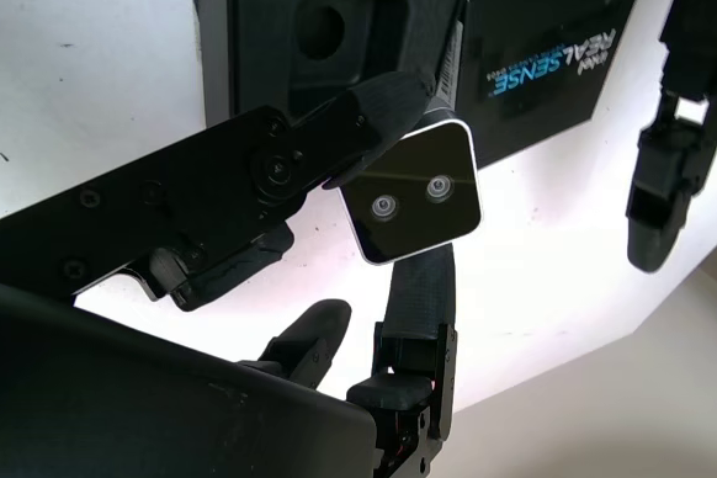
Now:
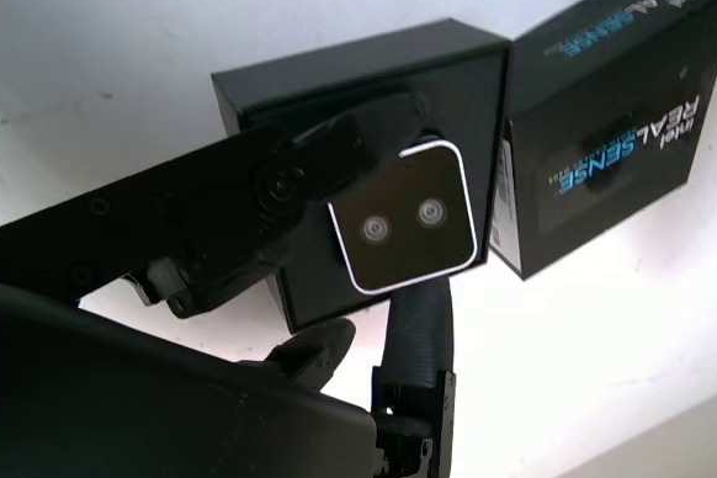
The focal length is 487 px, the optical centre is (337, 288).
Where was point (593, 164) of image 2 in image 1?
[525, 72]
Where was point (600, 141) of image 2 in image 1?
[534, 49]
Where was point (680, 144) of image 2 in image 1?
[593, 76]
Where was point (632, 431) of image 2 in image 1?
[502, 386]
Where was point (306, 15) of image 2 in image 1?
out of view
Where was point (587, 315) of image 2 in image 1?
[486, 255]
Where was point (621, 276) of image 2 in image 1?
[520, 220]
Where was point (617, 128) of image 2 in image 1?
[550, 39]
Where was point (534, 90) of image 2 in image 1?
out of view
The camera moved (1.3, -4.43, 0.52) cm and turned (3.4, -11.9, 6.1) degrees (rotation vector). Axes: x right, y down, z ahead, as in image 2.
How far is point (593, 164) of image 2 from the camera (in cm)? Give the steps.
In image 1: (525, 72)
Lens distortion: small
Corrected for the turn = (525, 72) rotated by (-3.4, 11.9, -6.1) degrees = (620, 60)
Disparity in y = 60 - 164 = -104 px
Pixels from centre = 60 - 288 = -228 px
Depth = (focal length * move down - pixels from centre * move ahead) / disparity = (487 * (-4.43) - (-228) * 0.52) / (-104) = (-2157.41 - (-118.56)) / (-104) = -2038.85 / (-104) = 19.6 cm
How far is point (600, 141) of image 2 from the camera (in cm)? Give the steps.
In image 1: (534, 49)
Lens distortion: small
Corrected for the turn = (534, 49) rotated by (-3.4, 11.9, -6.1) degrees = (627, 34)
Disparity in y = 34 - 141 = -107 px
Pixels from centre = 34 - 288 = -254 px
Depth = (focal length * move down - pixels from centre * move ahead) / disparity = (487 * (-4.43) - (-254) * 0.52) / (-107) = (-2157.41 - (-132.08)) / (-107) = -2025.33 / (-107) = 18.9 cm
